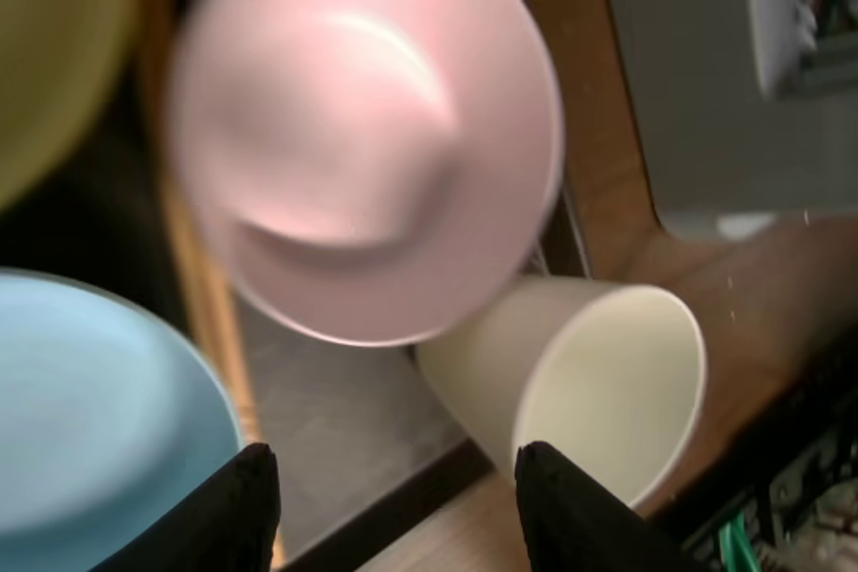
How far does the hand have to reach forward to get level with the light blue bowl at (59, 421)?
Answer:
0.059 meters
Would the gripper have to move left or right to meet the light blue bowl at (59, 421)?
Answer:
Left
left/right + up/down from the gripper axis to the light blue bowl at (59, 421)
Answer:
0.108 meters to the left / 0.040 meters down
